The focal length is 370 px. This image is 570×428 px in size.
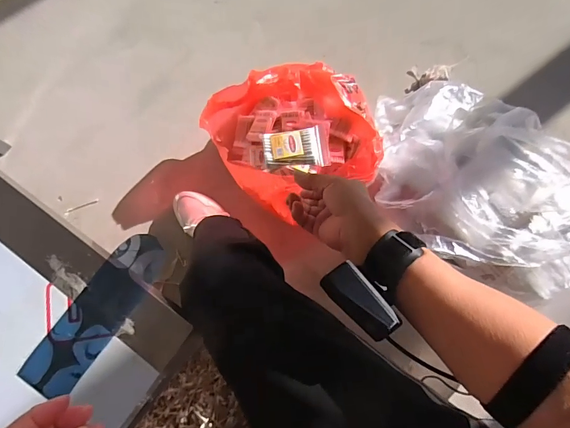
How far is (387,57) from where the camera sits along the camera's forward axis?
1004mm

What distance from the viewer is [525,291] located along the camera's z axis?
0.62 m

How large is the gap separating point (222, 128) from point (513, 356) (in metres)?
0.76

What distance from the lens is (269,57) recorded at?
1.02m

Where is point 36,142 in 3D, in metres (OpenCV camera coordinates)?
(-0.637, -0.184, 0.946)

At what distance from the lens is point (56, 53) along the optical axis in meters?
0.99

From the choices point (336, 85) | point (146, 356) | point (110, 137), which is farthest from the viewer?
point (110, 137)

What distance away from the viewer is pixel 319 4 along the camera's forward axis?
41.01 inches

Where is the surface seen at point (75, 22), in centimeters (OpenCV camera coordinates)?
(-56.6, -51.8, 99.8)

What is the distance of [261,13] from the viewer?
40.55 inches

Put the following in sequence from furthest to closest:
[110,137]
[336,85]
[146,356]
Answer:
[110,137]
[336,85]
[146,356]

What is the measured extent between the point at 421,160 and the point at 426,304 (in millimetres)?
473

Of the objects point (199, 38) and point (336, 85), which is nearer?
point (336, 85)

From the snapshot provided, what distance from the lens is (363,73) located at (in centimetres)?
100.7

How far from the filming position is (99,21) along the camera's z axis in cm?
100.4

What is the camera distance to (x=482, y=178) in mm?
663

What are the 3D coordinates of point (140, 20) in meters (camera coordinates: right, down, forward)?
(-0.393, -0.526, 1.005)

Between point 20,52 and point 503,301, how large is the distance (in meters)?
1.23

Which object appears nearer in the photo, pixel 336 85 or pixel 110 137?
pixel 336 85

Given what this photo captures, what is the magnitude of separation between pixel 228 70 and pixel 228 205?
1.250 feet

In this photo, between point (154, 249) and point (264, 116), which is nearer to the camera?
point (154, 249)

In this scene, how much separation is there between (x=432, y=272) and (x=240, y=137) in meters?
0.67

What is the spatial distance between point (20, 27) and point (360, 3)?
931 millimetres
